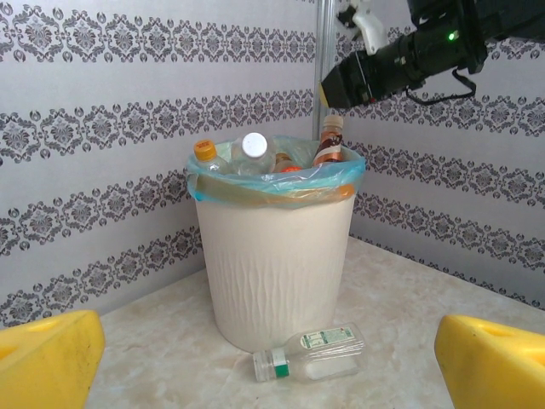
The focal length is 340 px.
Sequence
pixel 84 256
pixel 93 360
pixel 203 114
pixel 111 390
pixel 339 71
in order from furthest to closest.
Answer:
1. pixel 203 114
2. pixel 84 256
3. pixel 111 390
4. pixel 339 71
5. pixel 93 360

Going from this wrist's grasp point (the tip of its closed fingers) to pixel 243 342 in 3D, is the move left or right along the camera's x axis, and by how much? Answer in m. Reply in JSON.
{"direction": "left", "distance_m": 0.037}

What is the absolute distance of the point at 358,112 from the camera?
0.863 m

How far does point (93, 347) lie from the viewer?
9.0cm

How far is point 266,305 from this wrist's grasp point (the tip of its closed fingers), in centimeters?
40.5

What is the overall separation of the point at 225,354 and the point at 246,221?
24.8 cm

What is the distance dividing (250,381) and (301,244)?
22.3 cm

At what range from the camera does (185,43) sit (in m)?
0.616

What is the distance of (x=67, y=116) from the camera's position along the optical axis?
1.679 feet

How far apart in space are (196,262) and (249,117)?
35.6 cm

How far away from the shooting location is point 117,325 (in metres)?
0.599

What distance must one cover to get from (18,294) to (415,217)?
2.728ft

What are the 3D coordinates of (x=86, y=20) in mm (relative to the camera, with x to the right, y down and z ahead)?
(-271, -280, 497)

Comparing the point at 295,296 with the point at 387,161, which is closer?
the point at 295,296

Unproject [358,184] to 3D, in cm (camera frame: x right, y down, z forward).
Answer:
(12.4, -3.1, 45.6)

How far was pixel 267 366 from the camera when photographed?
47.7 centimetres

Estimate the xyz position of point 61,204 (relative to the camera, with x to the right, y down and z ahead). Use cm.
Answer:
(-33.2, -0.4, 53.8)

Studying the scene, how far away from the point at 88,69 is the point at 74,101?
5.5 centimetres

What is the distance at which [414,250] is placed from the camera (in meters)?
0.859

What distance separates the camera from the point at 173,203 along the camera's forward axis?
686 millimetres

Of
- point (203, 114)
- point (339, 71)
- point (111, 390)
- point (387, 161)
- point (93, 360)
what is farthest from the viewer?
point (387, 161)

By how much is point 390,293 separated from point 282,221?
38.1cm

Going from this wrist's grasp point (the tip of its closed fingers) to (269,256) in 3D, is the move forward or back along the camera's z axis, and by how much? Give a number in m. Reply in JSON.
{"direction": "forward", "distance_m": 0.351}

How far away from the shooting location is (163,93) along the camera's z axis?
612mm

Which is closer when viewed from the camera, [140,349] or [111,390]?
[111,390]

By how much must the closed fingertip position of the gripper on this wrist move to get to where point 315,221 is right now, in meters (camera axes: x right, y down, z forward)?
(0.061, -0.017, 0.336)

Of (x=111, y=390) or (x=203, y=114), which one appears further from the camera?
(x=203, y=114)
